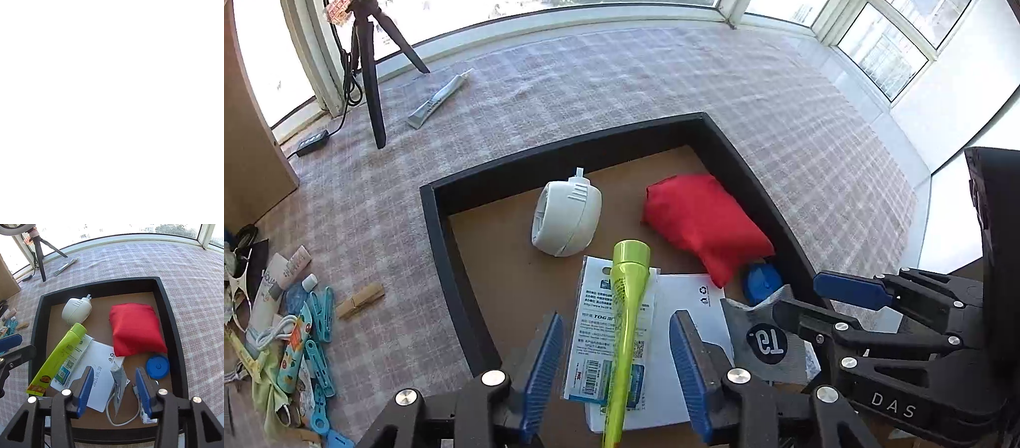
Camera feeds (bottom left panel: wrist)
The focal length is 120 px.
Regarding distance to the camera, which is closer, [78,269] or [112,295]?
[112,295]

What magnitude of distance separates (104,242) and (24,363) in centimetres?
55.2

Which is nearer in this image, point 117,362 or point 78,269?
point 117,362

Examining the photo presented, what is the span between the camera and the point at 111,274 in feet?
1.12

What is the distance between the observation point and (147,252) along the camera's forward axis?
0.37 meters

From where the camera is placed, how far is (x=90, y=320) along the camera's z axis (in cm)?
29.0

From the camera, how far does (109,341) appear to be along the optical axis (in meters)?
0.27

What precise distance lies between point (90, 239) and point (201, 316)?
544 mm

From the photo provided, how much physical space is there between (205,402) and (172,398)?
9.62 inches

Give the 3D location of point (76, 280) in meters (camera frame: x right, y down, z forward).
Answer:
(-0.116, -0.179, 0.351)

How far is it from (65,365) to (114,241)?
1.717ft

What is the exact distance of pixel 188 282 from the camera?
12.00 inches

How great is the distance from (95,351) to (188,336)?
0.22 metres

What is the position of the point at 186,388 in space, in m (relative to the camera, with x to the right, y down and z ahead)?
(0.131, 0.093, 0.169)

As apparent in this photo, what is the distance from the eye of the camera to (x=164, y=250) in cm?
37.5

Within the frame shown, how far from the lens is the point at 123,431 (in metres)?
0.19

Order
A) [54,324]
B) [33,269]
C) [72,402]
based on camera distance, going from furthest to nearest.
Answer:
[33,269]
[54,324]
[72,402]

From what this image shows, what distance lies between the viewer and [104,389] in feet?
0.65

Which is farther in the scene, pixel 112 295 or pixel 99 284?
pixel 112 295

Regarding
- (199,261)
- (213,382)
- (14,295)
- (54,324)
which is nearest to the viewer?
(213,382)

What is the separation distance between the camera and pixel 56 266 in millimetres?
406

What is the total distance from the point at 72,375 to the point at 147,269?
1.206 ft

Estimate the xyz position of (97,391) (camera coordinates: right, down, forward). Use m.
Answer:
(-0.026, 0.098, 0.197)
